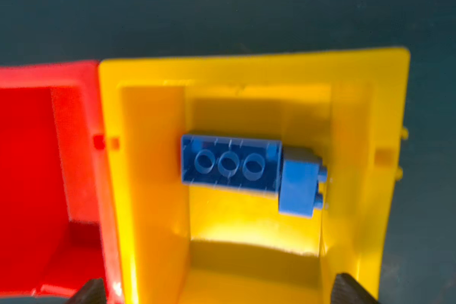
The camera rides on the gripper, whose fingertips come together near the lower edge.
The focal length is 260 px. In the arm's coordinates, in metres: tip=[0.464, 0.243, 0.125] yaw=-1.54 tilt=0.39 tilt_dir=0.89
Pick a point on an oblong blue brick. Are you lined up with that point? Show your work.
Oblong blue brick: pixel (231, 165)
Going straight down, the gripper lands at: (247, 185)
Offset right in the image ≈ -0.007 m
Offset up in the image ≈ 0.021 m
Image right, in the arm's axes = (cos(yaw), sin(yaw)) = (cos(-1.54), sin(-1.54)) = (0.031, -1.000)
Image up, in the arm's axes = (-sin(yaw), cos(yaw)) = (1.000, 0.031)
Move = offset right × image right + offset up × image up = -0.007 × (0.031, -1.000) + 0.021 × (1.000, 0.031) = (0.021, 0.008) m
New position = tip + move = (0.464, 0.243) + (0.021, 0.008) = (0.485, 0.251) m
Length of the move = √(0.021² + 0.008²) = 0.022 m
Lined up (within 0.02 m)? 0.022 ≥ 0.02, so no
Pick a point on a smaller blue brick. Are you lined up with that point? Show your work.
Smaller blue brick: pixel (299, 183)
Going straight down, the gripper lands at: (247, 185)
Offset right in the image ≈ 0.035 m
Offset up in the image ≈ 0.017 m
Image right, in the arm's axes = (cos(yaw), sin(yaw)) = (cos(-1.54), sin(-1.54)) = (0.031, -1.000)
Image up, in the arm's axes = (-sin(yaw), cos(yaw)) = (1.000, 0.031)
Move = offset right × image right + offset up × image up = 0.035 × (0.031, -1.000) + 0.017 × (1.000, 0.031) = (0.018, -0.034) m
New position = tip + move = (0.464, 0.243) + (0.018, -0.034) = (0.482, 0.209) m
Length of the move = √(0.018² + (-0.034)²) = 0.038 m
Lined up (within 0.02 m)? 0.038 ≥ 0.02, so no
